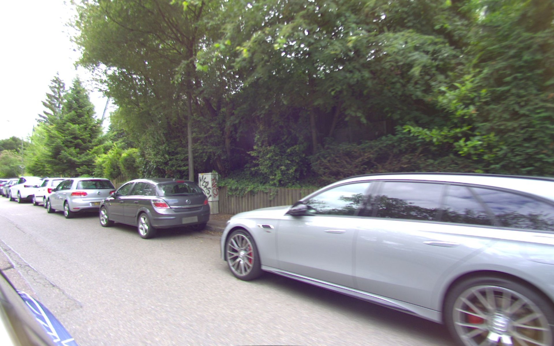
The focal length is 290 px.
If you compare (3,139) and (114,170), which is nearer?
(114,170)

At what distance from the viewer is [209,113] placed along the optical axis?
12.7m

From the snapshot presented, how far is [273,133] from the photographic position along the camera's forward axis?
9492mm

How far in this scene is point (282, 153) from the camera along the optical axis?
887cm

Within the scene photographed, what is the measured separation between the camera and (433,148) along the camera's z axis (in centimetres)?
609

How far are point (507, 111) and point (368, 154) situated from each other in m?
2.58

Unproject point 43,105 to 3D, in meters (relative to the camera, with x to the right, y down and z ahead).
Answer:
(-35.57, -10.05, 44.74)

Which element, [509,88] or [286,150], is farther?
[286,150]

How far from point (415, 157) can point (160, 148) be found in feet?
32.1

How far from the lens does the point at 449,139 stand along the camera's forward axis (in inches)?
216

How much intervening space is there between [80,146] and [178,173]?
17326 mm

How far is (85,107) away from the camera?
2454 cm

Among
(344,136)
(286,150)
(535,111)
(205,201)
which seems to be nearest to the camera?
(535,111)

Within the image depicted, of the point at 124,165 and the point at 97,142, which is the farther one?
the point at 97,142

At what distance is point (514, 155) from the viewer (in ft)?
16.1

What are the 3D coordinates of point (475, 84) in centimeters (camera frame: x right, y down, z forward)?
(368, -154, 523)

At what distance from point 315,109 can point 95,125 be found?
75.3ft

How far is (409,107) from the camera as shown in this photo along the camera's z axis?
297 inches

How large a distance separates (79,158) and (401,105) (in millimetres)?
25255

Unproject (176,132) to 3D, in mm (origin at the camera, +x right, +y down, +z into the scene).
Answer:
(-4611, -1843, 13819)

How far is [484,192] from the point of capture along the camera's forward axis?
2388 mm

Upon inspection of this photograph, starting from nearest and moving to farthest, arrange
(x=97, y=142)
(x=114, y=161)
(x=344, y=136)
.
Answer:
(x=344, y=136)
(x=114, y=161)
(x=97, y=142)

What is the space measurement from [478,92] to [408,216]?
2.96 m
